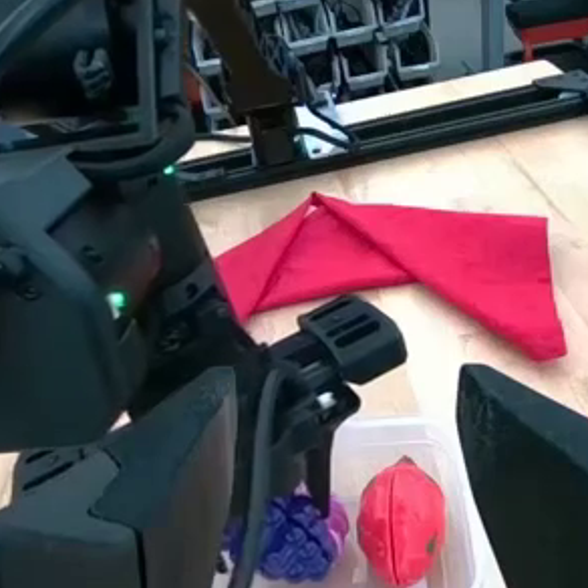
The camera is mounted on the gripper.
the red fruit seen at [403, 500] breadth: 5.4 cm
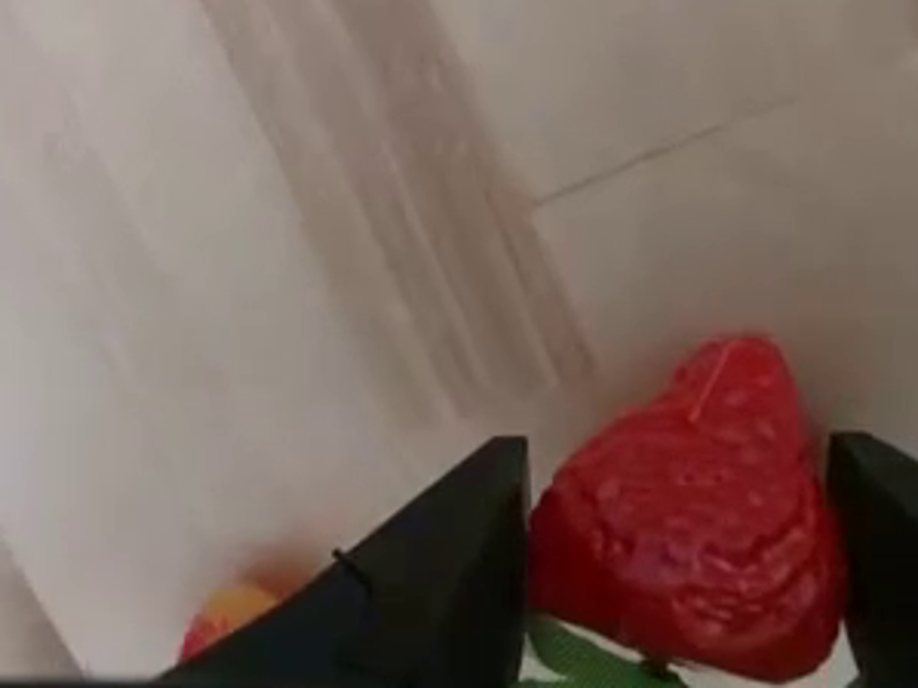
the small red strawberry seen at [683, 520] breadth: 2.7 cm
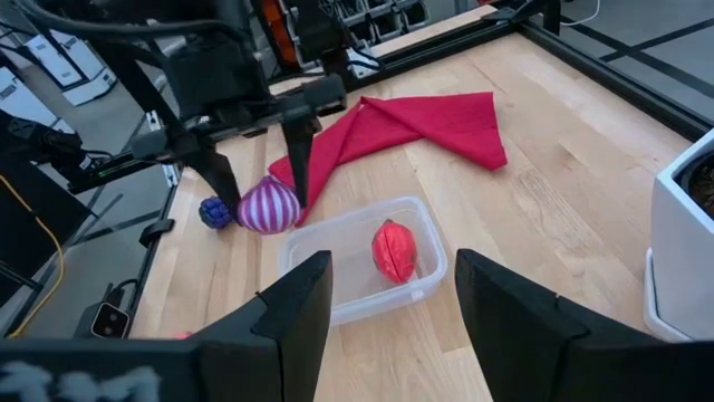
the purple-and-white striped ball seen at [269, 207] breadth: 4.7 cm
